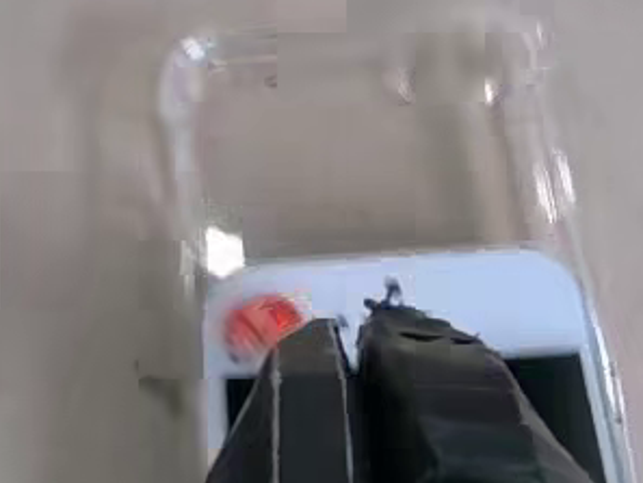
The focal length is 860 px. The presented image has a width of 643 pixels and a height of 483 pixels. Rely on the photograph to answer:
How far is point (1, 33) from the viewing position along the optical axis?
0.136m

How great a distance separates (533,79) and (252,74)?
45mm

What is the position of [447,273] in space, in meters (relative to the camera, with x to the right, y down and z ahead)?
(0.018, 0.005, 0.122)

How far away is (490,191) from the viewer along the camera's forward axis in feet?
0.440

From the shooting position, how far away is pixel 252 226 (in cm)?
13.0

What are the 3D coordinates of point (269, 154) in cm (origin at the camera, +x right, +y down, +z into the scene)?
(-0.8, -1.3, 13.3)

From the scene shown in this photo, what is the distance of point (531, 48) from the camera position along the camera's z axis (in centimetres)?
14.1

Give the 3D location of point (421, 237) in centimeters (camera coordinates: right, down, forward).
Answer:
(1.5, -0.1, 13.2)

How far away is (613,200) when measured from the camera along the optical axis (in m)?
0.135

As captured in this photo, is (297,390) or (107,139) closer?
(297,390)

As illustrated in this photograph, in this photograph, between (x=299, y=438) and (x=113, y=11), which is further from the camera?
(x=113, y=11)

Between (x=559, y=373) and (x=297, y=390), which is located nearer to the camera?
(x=297, y=390)

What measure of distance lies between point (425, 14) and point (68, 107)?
0.059m

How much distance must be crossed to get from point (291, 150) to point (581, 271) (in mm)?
48

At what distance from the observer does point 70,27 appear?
13.6 cm

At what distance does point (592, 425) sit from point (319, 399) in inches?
2.25

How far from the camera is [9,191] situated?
12.8 cm

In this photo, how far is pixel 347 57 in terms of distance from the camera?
5.41 inches

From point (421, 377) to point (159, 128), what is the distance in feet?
0.241

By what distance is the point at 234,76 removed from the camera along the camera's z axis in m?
0.135

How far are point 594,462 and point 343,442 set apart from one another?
0.194ft
